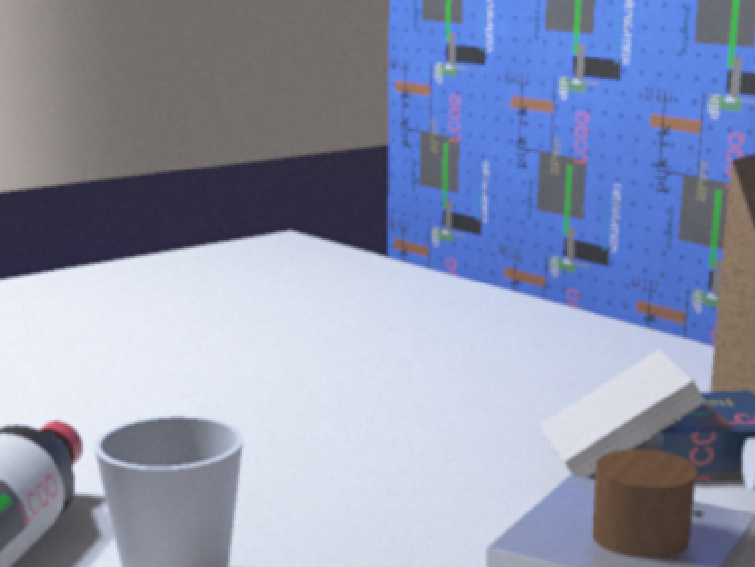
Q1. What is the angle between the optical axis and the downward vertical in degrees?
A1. 76

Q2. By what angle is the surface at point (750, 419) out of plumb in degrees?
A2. 90

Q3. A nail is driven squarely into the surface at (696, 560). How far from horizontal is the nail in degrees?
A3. 90

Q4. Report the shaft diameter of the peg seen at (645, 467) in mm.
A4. 52

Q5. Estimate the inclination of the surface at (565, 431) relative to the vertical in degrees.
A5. 57

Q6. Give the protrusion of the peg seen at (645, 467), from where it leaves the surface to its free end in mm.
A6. 40

